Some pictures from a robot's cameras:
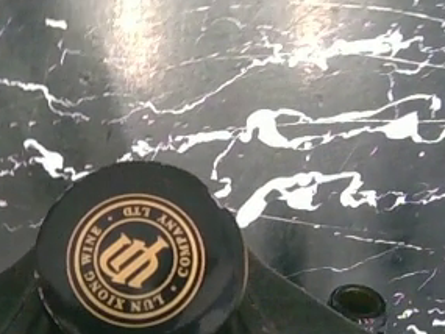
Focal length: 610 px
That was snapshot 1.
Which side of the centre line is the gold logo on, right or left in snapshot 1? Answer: left
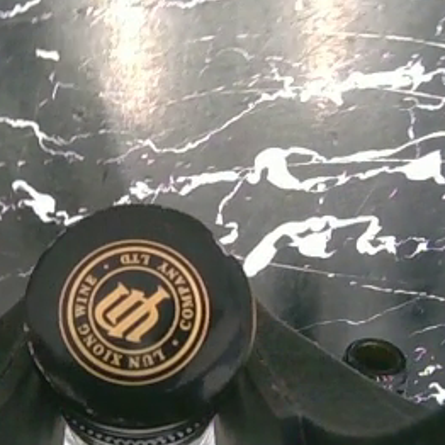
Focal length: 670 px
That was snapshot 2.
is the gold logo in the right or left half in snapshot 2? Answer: left
